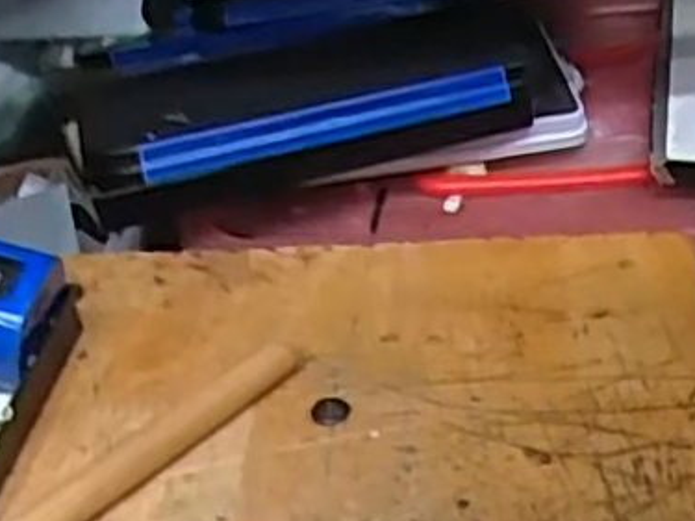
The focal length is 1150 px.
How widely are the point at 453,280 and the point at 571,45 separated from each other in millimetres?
220

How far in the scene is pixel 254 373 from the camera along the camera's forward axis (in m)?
0.328

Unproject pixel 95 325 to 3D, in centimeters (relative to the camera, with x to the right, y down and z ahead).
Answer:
(-7.3, 2.0, 36.3)

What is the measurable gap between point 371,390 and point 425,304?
3.9 cm

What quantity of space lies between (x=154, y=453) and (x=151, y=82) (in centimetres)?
20.4

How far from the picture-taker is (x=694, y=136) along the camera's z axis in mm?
456

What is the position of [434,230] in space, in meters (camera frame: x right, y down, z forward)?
(0.036, -0.012, 0.459)

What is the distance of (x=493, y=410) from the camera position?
1.041ft

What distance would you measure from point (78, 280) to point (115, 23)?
0.315 meters

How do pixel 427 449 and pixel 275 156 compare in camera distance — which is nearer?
pixel 427 449

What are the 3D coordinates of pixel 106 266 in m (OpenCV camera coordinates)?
(-0.075, 0.002, 0.391)

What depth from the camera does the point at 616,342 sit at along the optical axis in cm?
33.3

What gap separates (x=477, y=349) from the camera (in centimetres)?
33.8

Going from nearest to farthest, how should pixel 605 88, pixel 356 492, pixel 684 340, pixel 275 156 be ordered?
pixel 356 492 < pixel 684 340 < pixel 275 156 < pixel 605 88

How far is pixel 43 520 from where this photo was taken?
0.963ft

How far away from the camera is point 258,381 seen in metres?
0.329

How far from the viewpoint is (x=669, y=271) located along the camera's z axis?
0.359m

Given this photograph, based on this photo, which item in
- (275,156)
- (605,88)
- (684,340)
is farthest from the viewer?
(605,88)

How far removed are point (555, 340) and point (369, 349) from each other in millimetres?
55

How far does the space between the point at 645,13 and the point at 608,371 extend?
0.939 ft

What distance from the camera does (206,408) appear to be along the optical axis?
1.047 feet
